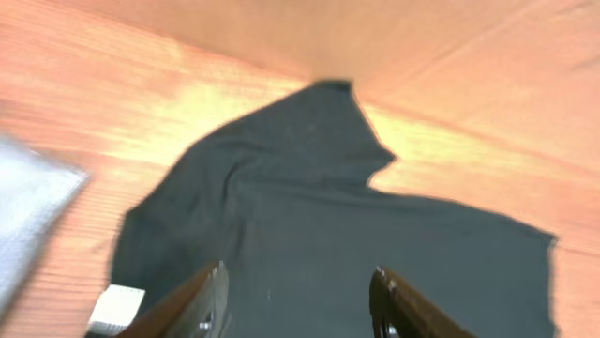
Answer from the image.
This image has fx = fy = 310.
Input: Compute the depth of point (579, 178) in camera coordinates. Tell me briefly.
Output: I'd say 594 millimetres.
Input: Which of the two, point (104, 184) or point (511, 260), is further from the camera? Tell me briefly.
Output: The more distant is point (511, 260).
Input: Distance of point (397, 211) from the lens? Tell me briefly.
Output: Close to 423 millimetres.
Input: Give me the depth of point (289, 196). Tell me briefly.
Output: About 372 millimetres from the camera.
Input: Compute the depth of point (202, 33) in camera coordinates. Tell me briefly.
Output: Looks like 348 millimetres.
Input: What's the distance from my viewpoint to point (127, 114)? Tell me briefly.
Output: Maybe 329 millimetres.
